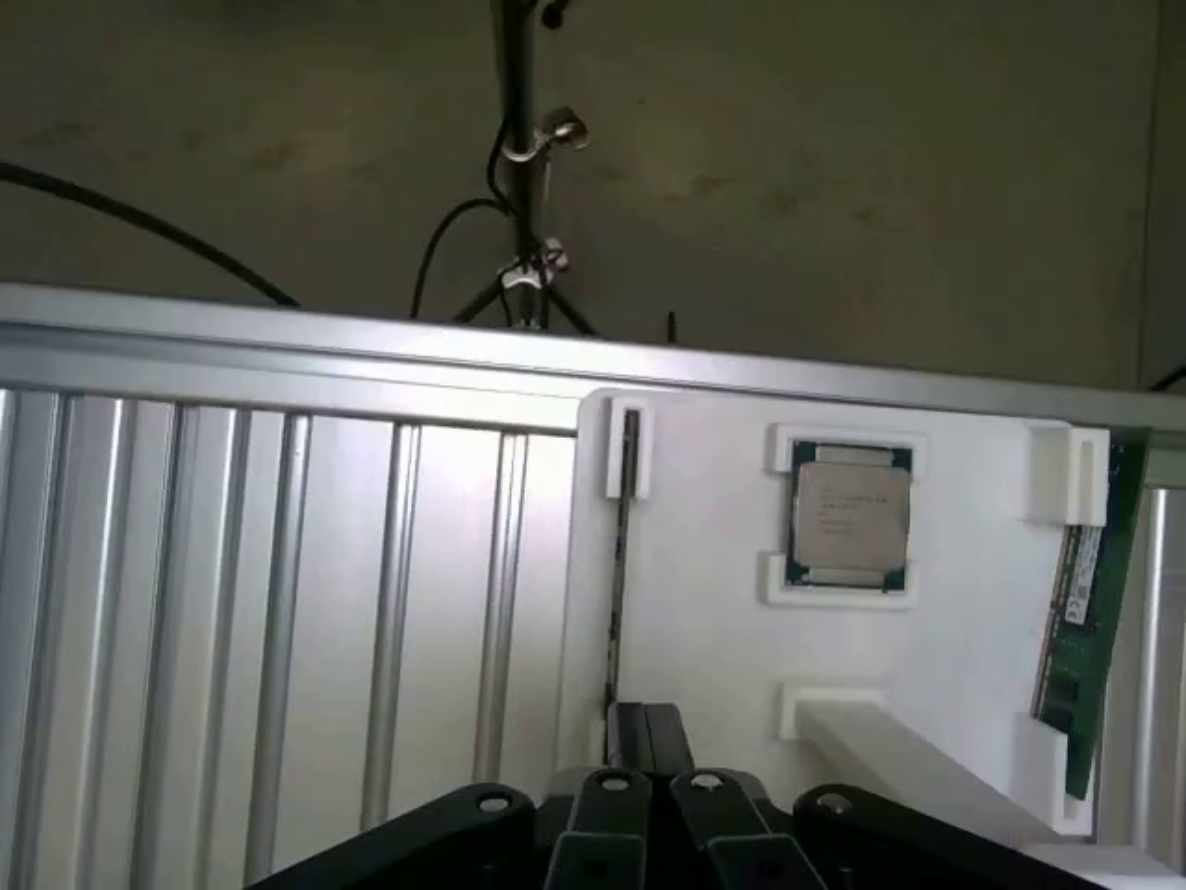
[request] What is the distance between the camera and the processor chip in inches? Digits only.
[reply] 10.3
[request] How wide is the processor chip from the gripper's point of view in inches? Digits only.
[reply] 1.7
